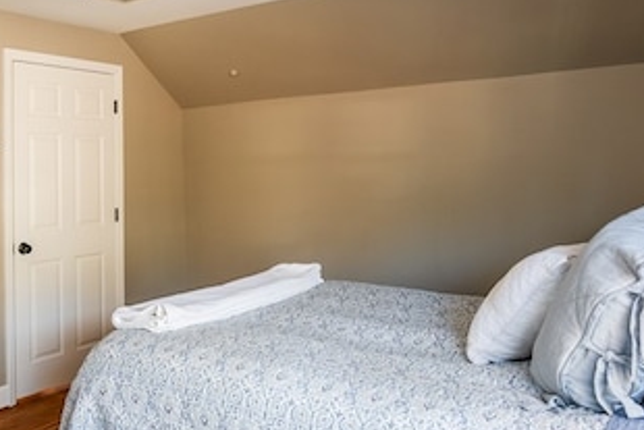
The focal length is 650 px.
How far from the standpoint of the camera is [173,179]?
4.99 metres

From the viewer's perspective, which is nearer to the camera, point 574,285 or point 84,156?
point 574,285

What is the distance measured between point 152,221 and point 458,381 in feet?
10.5

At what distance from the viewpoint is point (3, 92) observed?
137 inches

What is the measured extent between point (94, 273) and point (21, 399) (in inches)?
36.0

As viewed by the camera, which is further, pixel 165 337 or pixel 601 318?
pixel 165 337

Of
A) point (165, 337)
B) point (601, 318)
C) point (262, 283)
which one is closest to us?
point (601, 318)

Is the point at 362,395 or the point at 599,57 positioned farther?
the point at 599,57

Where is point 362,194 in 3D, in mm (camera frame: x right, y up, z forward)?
(242, 146, 4463)

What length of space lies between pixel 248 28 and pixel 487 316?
7.93 ft

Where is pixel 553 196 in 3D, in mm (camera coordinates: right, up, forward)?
(1244, 118, 3947)

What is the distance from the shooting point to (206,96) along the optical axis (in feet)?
15.8

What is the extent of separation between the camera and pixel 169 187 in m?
4.94

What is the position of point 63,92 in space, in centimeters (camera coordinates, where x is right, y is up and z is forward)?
(-165, 78, 389)

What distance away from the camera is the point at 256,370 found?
2111 mm

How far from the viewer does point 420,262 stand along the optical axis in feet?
14.1

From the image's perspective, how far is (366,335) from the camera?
260 centimetres

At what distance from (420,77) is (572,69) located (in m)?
0.81

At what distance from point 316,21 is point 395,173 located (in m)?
1.12

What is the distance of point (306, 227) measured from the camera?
184 inches

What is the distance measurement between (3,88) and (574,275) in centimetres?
306

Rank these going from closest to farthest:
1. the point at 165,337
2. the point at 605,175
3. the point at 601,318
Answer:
the point at 601,318
the point at 165,337
the point at 605,175

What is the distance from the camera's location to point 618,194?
381 cm
